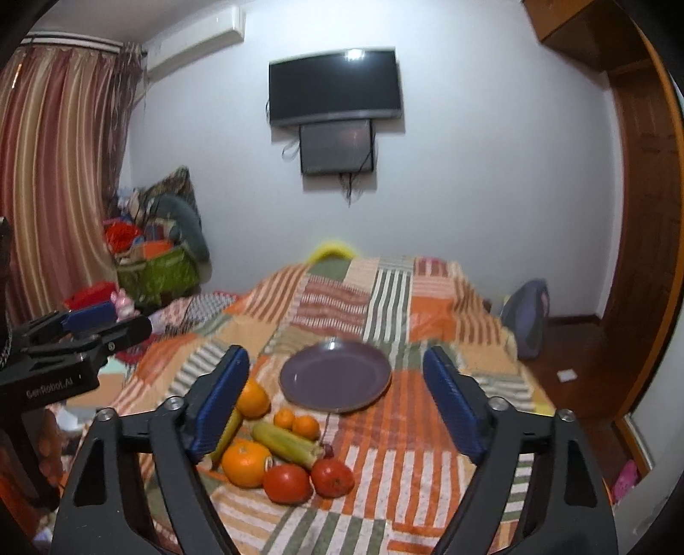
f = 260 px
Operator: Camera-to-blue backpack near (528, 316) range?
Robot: 118.0 cm or so.
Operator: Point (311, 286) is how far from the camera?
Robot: 71.5 cm from the camera.
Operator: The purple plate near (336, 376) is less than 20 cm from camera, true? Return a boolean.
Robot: False
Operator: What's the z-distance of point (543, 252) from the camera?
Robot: Somewhere near 129.4 cm.
